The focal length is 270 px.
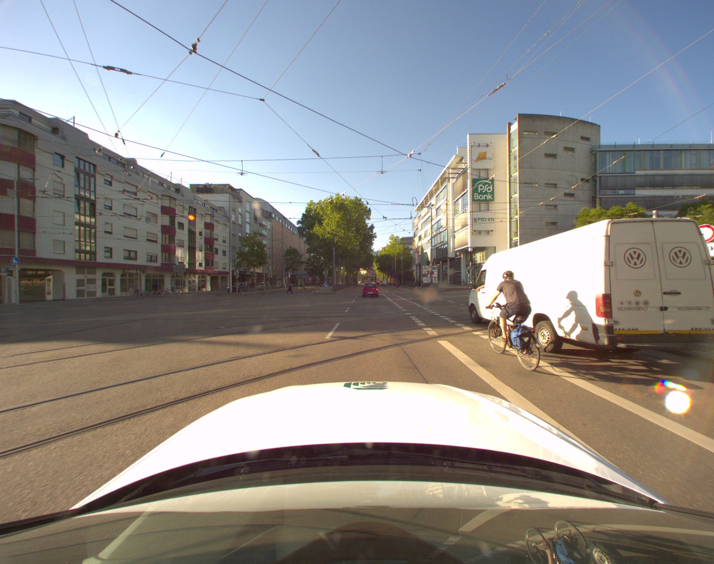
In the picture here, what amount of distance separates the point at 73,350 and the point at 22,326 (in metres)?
7.18

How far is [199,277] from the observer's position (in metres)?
48.1

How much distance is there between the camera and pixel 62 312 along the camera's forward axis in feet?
48.7

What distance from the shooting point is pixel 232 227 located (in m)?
60.6

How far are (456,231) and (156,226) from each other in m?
49.2

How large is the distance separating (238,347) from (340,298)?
18.8 meters

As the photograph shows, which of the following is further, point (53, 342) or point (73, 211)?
point (73, 211)

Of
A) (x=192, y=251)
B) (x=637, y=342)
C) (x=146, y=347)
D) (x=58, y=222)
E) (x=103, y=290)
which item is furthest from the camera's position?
(x=192, y=251)

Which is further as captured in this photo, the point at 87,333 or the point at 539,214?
the point at 539,214

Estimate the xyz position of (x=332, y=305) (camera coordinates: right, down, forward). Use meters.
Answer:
(-1.97, 1.66, 17.84)

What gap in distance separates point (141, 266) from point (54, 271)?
8108mm

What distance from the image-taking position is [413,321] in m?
10.4

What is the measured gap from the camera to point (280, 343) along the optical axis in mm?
6777

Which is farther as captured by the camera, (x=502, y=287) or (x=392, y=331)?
(x=392, y=331)

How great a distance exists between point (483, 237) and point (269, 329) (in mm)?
42080

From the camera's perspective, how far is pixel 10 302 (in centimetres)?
2217

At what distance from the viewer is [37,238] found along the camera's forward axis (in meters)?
24.0

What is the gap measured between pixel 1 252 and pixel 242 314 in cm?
2487

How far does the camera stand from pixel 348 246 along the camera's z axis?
4168 centimetres

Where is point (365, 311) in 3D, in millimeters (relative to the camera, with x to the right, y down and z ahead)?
(215, 1615, 14123)

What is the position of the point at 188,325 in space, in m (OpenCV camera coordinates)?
(-6.36, 1.62, 9.77)

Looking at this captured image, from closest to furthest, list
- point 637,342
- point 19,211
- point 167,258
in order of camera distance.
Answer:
point 637,342 < point 19,211 < point 167,258

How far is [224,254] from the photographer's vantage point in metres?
57.2
